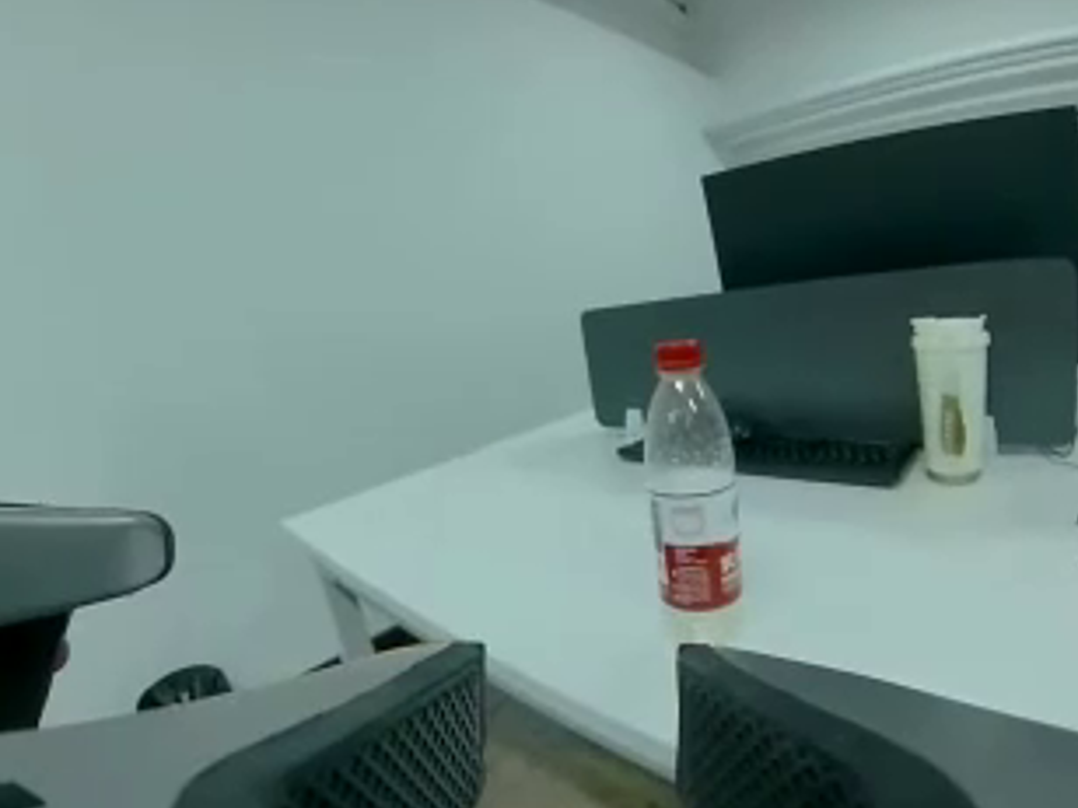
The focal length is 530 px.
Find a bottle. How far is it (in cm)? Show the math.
Position in the image: (691, 445)
Opposite edges: (679, 340), (701, 612)
Size in pixels = sqrt((701 - 679)**2 + (612 - 340)**2) = 273 px
Physical size ~ 19.6 cm
Distance = focal length * physical size / size in pixels = 530 * 19.6 / 273 = 38.1 cm
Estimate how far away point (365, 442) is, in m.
1.552
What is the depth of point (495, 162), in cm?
194.9
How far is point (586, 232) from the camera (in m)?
2.335
